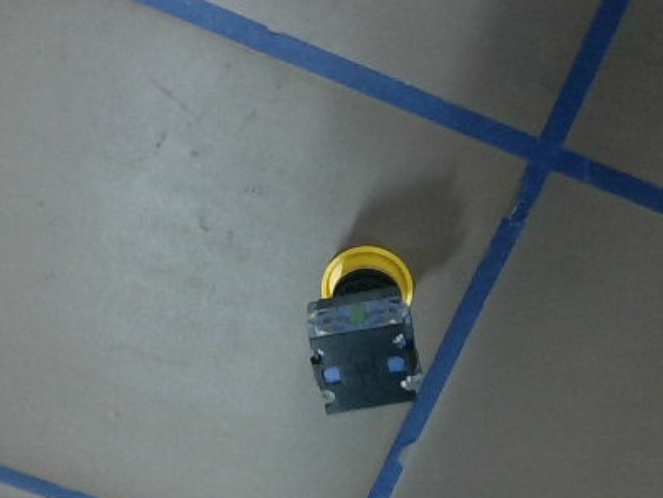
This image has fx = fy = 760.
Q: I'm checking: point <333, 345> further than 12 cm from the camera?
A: yep
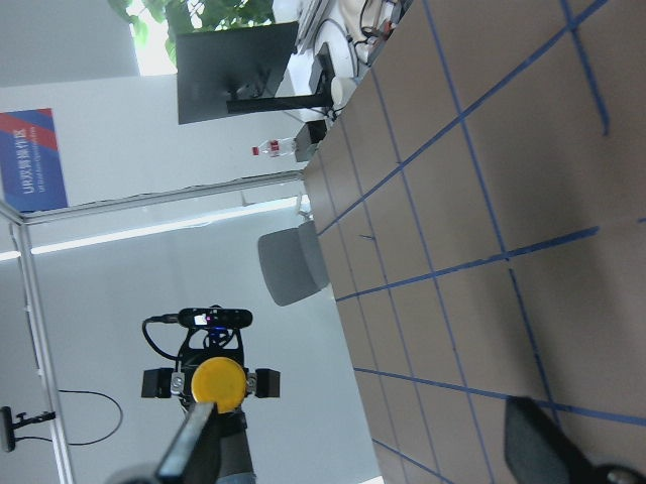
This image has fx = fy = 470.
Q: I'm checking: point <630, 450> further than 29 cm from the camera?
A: yep
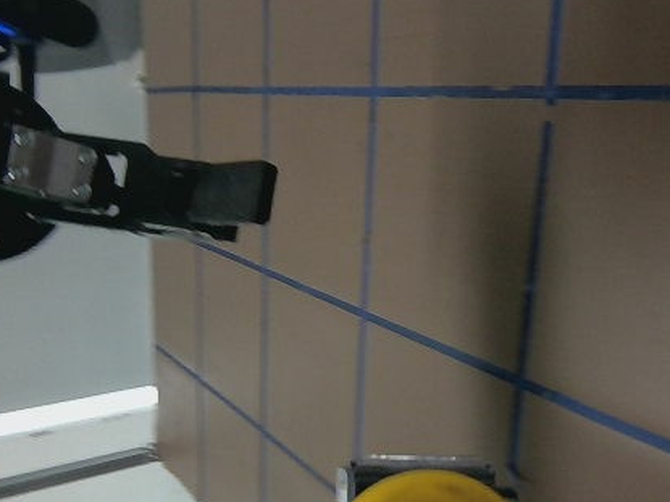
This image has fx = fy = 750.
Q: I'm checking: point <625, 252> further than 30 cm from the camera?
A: yep
